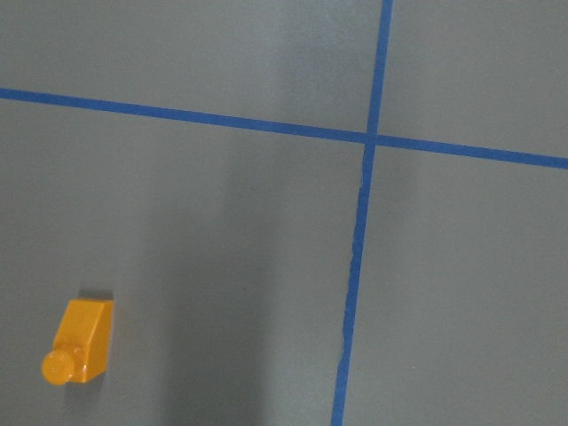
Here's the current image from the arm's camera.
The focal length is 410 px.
How far is point (330, 85) from me, looking through this camera in m? No need to be exact.

0.39m

Say the depth of point (256, 149). In m, please. No need to be exact.

0.39m

Tell me the distance from the viewpoint to point (493, 146). In m, please. No need to be exact.

0.39m

If I drew a straight line from point (330, 85) to point (539, 217), how long would it be in m? No need to be exact.

0.23m

